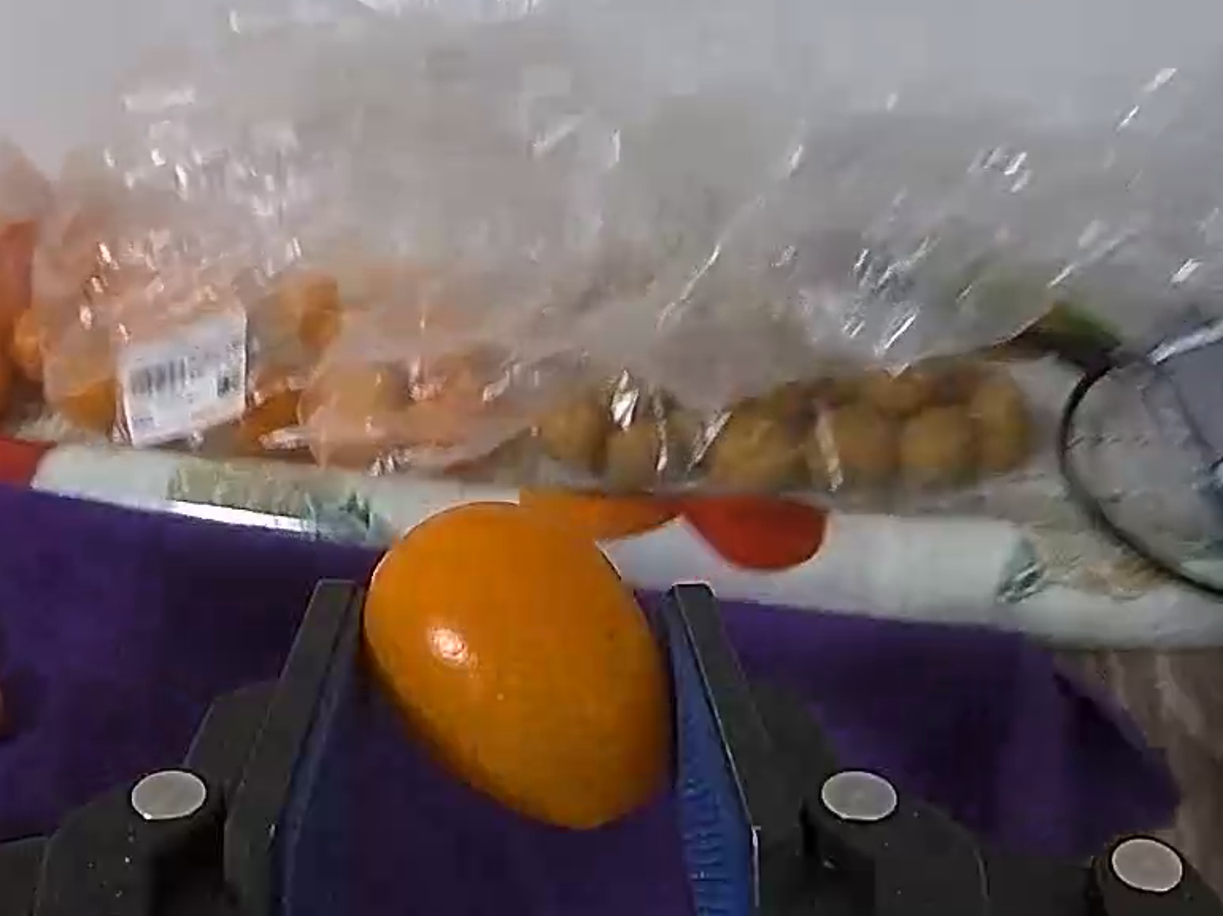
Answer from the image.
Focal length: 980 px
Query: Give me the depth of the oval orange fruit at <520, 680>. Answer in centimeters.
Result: 10.0
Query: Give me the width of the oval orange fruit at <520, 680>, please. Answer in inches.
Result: 1.1
